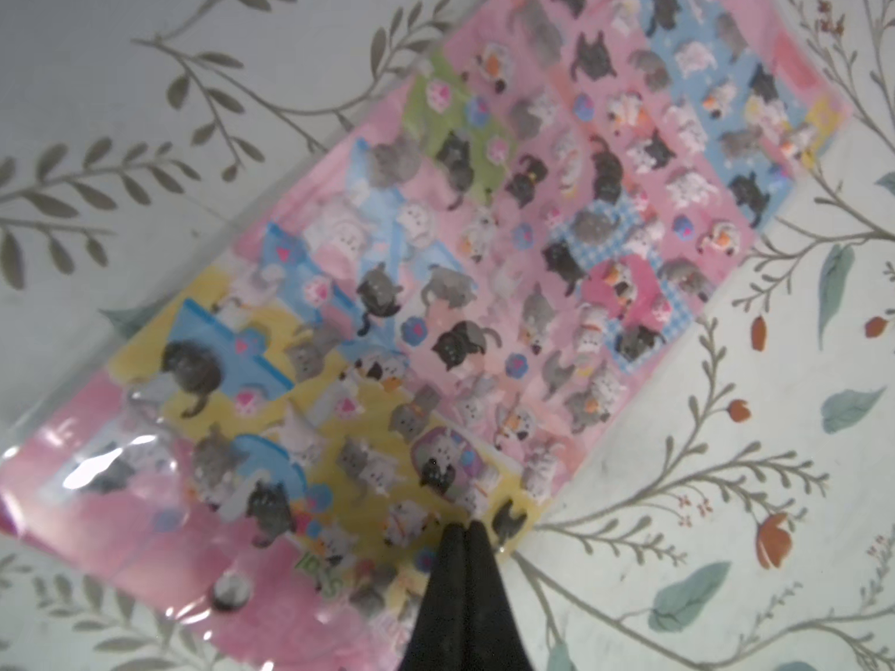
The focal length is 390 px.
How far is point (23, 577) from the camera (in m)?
0.08
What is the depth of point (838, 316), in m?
0.13
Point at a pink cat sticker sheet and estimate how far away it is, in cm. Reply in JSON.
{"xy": [378, 383], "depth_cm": 9.1}
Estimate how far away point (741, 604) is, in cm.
12.0
